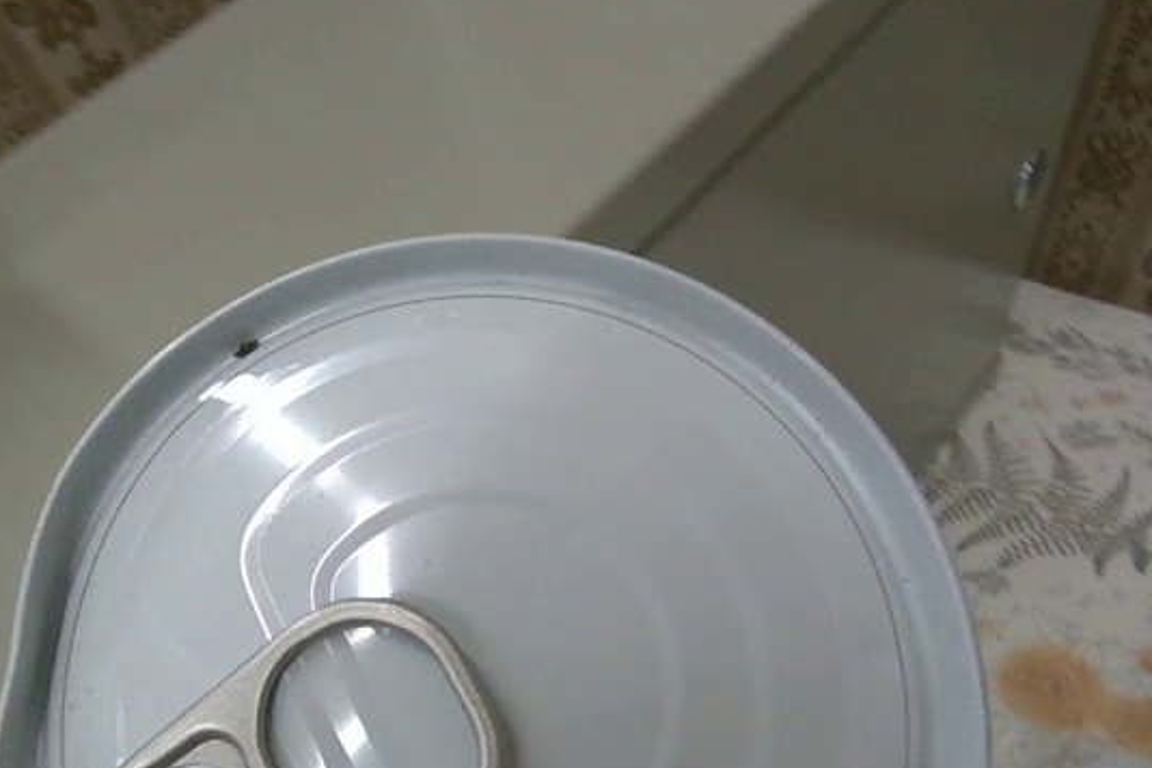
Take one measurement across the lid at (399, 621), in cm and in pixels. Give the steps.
True size ≈ 7.5 cm
Edges: (18, 621), (965, 621)
Apparent size = 965 - 18 = 947 px
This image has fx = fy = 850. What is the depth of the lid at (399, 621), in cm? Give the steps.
Distance from the camera = focal length × true size / apparent size = 850 × 7.5 / 947 = 6.7 cm
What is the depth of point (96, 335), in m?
0.197
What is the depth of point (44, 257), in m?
0.227
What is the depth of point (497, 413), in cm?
7.1
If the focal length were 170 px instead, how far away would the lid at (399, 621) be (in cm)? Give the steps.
Distance from the camera = focal length × true size / apparent size = 170 × 7.5 / 947 = 1.3 cm
